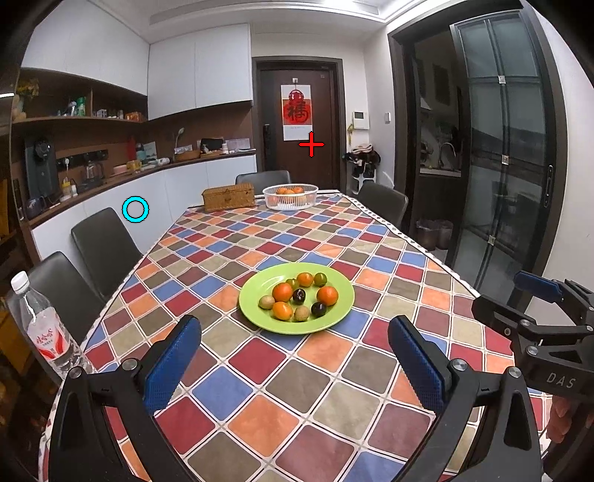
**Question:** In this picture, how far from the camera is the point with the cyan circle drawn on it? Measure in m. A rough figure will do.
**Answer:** Roughly 1.3 meters.

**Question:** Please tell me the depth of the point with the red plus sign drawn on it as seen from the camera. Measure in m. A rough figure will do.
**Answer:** Roughly 2.4 meters.

